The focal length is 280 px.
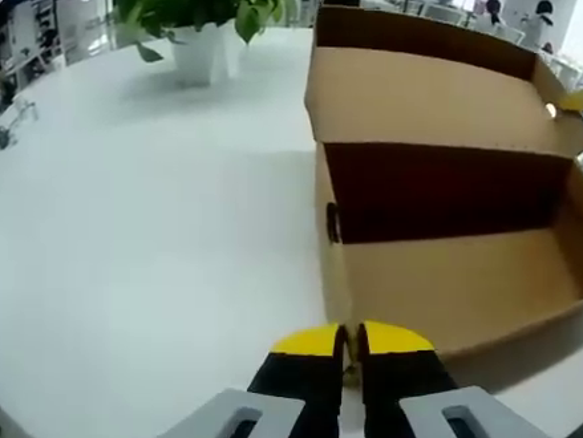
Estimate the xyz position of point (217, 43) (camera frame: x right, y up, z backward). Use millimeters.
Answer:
(-153, 311, -429)

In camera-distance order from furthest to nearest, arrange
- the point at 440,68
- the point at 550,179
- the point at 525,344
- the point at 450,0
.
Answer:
the point at 450,0 → the point at 440,68 → the point at 550,179 → the point at 525,344

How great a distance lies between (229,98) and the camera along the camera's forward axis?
1.480 feet

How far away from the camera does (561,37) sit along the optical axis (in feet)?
7.611

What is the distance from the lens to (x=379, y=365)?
79 millimetres

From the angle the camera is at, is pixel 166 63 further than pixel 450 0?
No

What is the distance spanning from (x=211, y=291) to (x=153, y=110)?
0.378 m

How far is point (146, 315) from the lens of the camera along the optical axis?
20.7 centimetres

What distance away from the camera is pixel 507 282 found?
0.185 meters

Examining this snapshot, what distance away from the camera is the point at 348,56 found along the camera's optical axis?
10.21 inches

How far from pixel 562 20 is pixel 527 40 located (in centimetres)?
232.9

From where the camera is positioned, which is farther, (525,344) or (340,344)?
(525,344)

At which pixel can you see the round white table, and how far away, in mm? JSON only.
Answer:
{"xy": [117, 228], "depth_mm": 267}

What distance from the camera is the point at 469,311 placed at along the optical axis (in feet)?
0.581

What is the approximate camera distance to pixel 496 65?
24.3cm

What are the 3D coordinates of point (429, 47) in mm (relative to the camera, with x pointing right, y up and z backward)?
(150, 199, -249)

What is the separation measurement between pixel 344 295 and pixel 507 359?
0.177 meters

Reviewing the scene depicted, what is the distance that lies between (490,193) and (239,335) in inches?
9.99
